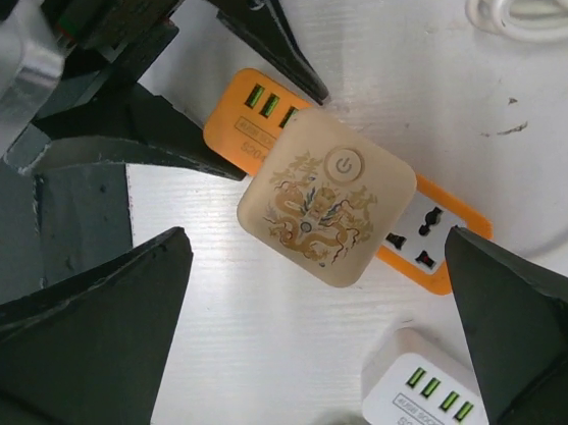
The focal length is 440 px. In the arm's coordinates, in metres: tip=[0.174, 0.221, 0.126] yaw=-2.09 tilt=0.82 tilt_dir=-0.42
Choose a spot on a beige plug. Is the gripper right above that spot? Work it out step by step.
Beige plug: pixel (329, 193)
Going straight down, the gripper lands at: (324, 227)
Gap right in the picture: about 0.002 m
Gap up in the picture: about 0.013 m
Picture right, in the arm's axes = (cos(yaw), sin(yaw)) = (cos(-2.09), sin(-2.09)) = (-0.496, -0.868)
Picture up, in the arm's axes = (-sin(yaw), cos(yaw)) = (0.868, -0.496)
Move = gap right * picture right + gap up * picture up = 0.002 * (-0.496, -0.868) + 0.013 * (0.868, -0.496) = (0.010, -0.008) m
Target = tip + move = (0.174, 0.221) + (0.010, -0.008) = (0.184, 0.213) m
Length of the move = sqrt(0.010^2 + (-0.008)^2) = 0.013 m
Lined up (within 0.02 m)? 0.013 < 0.02, so yes
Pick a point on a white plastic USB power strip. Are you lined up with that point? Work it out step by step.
White plastic USB power strip: pixel (419, 388)
Going straight down, the gripper lands at: (324, 227)
Gap right in the picture: about 0.044 m
Gap up in the picture: about -0.098 m
Picture right, in the arm's axes = (cos(yaw), sin(yaw)) = (cos(-2.09), sin(-2.09)) = (-0.496, -0.868)
Picture up, in the arm's axes = (-sin(yaw), cos(yaw)) = (0.868, -0.496)
Move = gap right * picture right + gap up * picture up = 0.044 * (-0.496, -0.868) + (-0.098) * (0.868, -0.496) = (-0.107, 0.010) m
Target = tip + move = (0.174, 0.221) + (-0.107, 0.010) = (0.067, 0.231) m
Length of the move = sqrt((-0.107)^2 + 0.010^2) = 0.107 m
Lined up (within 0.02 m)? 0.107 >= 0.02, so no
